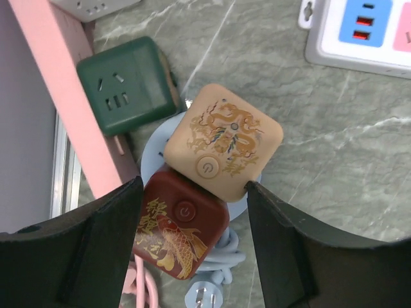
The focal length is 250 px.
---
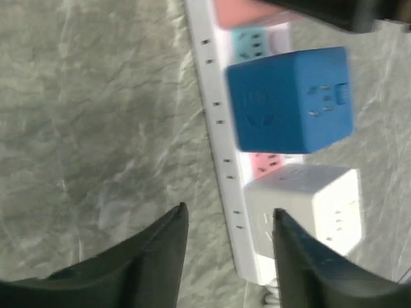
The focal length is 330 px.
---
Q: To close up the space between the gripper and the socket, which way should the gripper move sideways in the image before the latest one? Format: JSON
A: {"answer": "right"}
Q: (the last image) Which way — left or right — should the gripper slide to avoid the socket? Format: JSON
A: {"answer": "left"}
